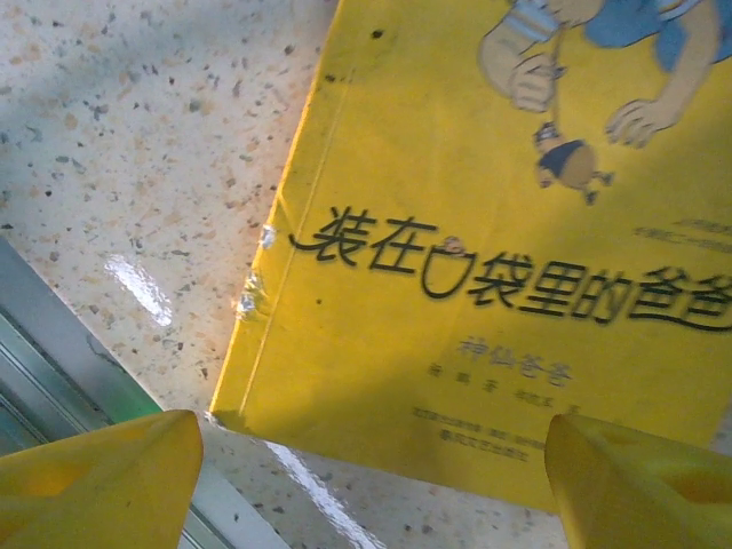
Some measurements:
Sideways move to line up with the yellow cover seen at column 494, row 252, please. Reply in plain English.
To line the gripper up with the yellow cover seen at column 494, row 252, it needs to move 32 millimetres right.

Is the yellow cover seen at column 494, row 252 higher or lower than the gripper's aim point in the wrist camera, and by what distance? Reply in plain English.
For the arm to point straight at the yellow cover seen at column 494, row 252, its up/down shift in the gripper's own frame is 24 millimetres up.

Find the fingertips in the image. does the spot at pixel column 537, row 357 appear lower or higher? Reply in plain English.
The spot at pixel column 537, row 357 is higher in the image.

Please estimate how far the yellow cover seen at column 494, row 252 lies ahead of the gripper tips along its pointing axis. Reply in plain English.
For the fingertips to be even with the yellow cover seen at column 494, row 252, the arm must advance 41 millimetres.

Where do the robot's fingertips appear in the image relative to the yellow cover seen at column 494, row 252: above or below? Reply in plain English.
In the image, the robot's fingertips are below the yellow cover seen at column 494, row 252.

